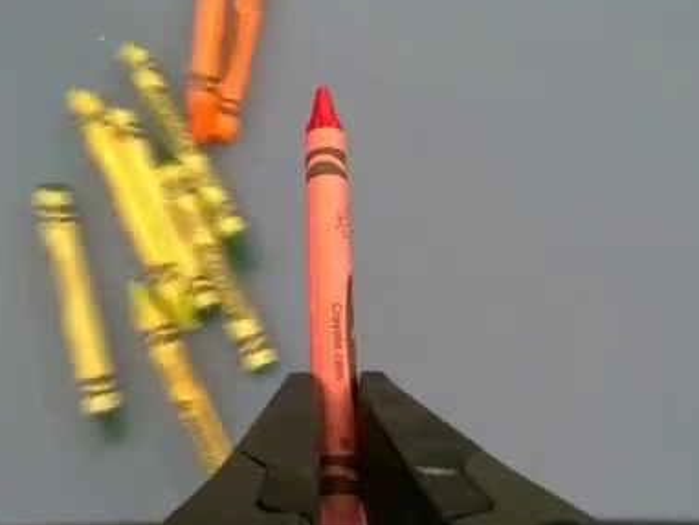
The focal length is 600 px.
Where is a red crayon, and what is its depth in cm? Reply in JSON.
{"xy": [327, 186], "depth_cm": 11.1}
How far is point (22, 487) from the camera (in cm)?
19.5
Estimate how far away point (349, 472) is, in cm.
9.4
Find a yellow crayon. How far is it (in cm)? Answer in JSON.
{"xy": [83, 327], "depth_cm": 19.7}
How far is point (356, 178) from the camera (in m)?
0.22
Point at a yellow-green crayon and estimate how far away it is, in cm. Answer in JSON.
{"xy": [94, 125], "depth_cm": 20.7}
